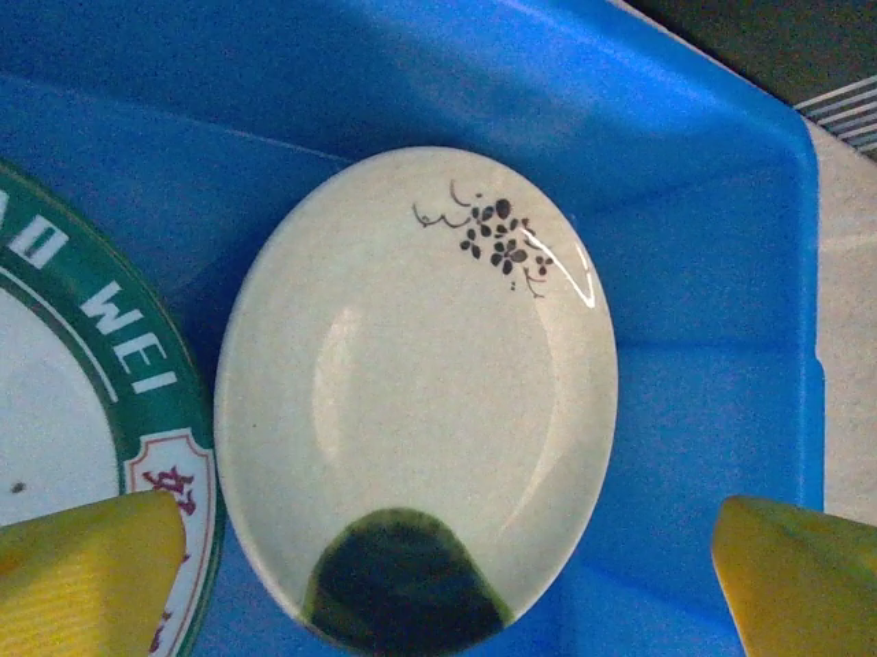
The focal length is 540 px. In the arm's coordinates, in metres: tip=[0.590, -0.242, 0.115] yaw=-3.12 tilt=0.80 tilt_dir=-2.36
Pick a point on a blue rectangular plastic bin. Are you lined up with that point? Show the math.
Blue rectangular plastic bin: at (184, 119)
Going straight down, the gripper lands at: (304, 461)
Gap right in the image ≈ -0.029 m
Gap up in the image ≈ 0.097 m
Image right, in the arm's axes = (cos(yaw), sin(yaw)) = (cos(-3.12), sin(-3.12)) = (-1.000, -0.022)
Image up, in the arm's axes = (-sin(yaw), cos(yaw)) = (0.022, -1.000)
Move = gap right · image right + gap up · image up = -0.029 · (-1.000, -0.022) + 0.097 · (0.022, -1.000) = (0.031, -0.096) m
New position = tip + move = (0.590, -0.242) + (0.031, -0.096) = (0.621, -0.338) m
Distance to move = √(0.031² + (-0.096)²) = 0.101 m
Lined up (within 0.02 m)? 0.101 ≥ 0.02, so no
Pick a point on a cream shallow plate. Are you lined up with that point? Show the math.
Cream shallow plate: at (418, 379)
Going straight down, the gripper lands at: (304, 461)
Gap right in the image ≈ 0.040 m
Gap up in the image ≈ 0.021 m
Image right, in the arm's axes = (cos(yaw), sin(yaw)) = (cos(-3.12), sin(-3.12)) = (-1.000, -0.022)
Image up, in the arm's axes = (-sin(yaw), cos(yaw)) = (0.022, -1.000)
Move = gap right · image right + gap up · image up = 0.040 · (-1.000, -0.022) + 0.021 · (0.022, -1.000) = (-0.040, -0.022) m
New position = tip + move = (0.590, -0.242) + (-0.040, -0.022) = (0.550, -0.264) m
Distance to move = √((-0.040)² + (-0.022)²) = 0.046 m
Lined up (within 0.02 m)? 0.046 ≥ 0.02, so no
